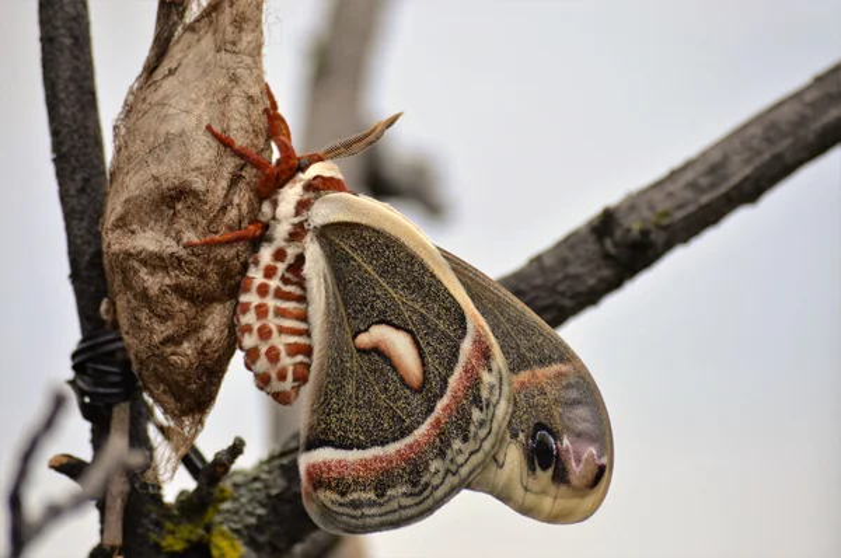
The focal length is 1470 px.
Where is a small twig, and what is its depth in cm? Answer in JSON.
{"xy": [117, 480], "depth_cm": 23.5}
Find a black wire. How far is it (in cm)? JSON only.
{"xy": [111, 383], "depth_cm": 22.8}
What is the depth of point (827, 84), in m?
0.279
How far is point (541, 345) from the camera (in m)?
0.226
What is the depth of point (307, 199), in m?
0.217
